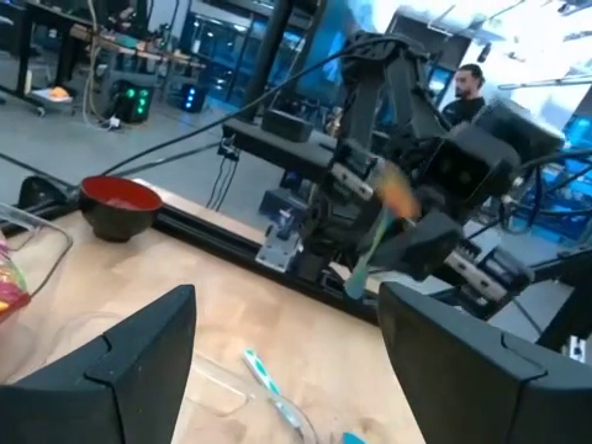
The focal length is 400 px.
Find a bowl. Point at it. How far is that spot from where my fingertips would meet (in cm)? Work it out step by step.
Where the fingertips would meet: pixel (284, 295), depth ≈ 11.0 cm
Bowl: pixel (114, 215), depth ≈ 52.1 cm
Forward = object depth − fingertip depth = 52.1 − 11.0 = 41.1 cm
Right of the fingertips ≈ -18.5 cm
Down from the fingertips ≈ -3.3 cm
Total distance = √(forward² + right² + down²) = √(41.1² + (-18.5)² + (-3.3)²) = 45.2 cm
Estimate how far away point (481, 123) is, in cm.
34.8
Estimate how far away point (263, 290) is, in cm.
58.2
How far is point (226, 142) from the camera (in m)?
1.094
